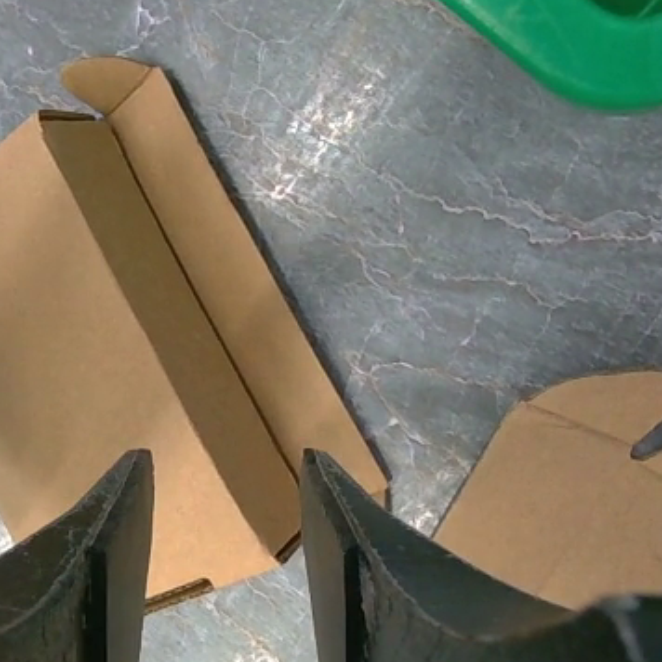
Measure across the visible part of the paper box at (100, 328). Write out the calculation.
Actual size: about 12.8 cm
Opposite edges: (0, 146), (238, 579)
Apparent size = sqrt((238 - 0)^2 + (579 - 146)^2) = 494 px
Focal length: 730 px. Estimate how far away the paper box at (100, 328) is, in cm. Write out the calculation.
Distance from the camera = focal length * actual size / apparent size = 730 * 12.8 / 494 = 18.9 cm
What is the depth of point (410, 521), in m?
0.19
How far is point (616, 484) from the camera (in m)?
0.17
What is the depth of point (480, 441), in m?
0.18
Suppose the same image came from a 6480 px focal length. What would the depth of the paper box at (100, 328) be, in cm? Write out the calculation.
Distance from the camera = focal length * actual size / apparent size = 6480 * 12.8 / 494 = 167.9 cm
